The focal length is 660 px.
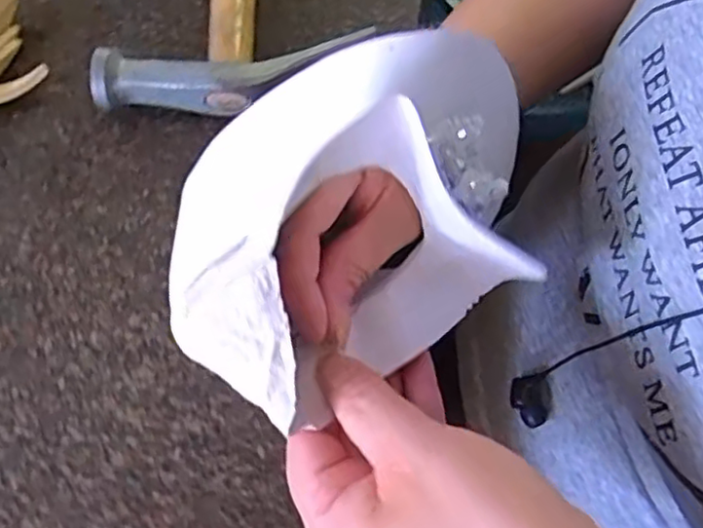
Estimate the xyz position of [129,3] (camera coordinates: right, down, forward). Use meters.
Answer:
(-0.124, -0.146, 0.373)

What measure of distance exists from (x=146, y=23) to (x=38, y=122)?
81 mm

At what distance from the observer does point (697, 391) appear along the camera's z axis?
8.53 inches

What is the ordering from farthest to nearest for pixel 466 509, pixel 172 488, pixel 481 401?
pixel 481 401
pixel 172 488
pixel 466 509

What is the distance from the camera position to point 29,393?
0.287m

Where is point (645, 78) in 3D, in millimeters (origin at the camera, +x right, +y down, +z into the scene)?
(109, -69, 248)

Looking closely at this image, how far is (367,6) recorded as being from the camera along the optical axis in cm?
37.7

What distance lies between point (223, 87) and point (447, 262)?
0.141m

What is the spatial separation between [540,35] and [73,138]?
0.777 feet

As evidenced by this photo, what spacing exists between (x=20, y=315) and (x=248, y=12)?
188mm

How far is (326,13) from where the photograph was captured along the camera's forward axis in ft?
1.235

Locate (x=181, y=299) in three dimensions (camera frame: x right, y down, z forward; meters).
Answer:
(-0.060, 0.013, 0.234)

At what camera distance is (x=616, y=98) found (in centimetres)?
26.4

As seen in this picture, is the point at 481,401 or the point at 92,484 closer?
the point at 92,484

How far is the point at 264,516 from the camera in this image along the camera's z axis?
0.879 feet

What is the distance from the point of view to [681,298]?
0.221 metres

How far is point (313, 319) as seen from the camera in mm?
245

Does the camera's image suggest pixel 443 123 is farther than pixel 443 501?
Yes

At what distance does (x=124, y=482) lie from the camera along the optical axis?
0.273m

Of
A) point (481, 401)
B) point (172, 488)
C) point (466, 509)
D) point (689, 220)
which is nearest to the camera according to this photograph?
point (466, 509)

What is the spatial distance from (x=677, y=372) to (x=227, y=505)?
0.178 meters

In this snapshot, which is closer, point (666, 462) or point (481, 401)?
point (666, 462)

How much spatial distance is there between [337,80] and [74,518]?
20.1 cm
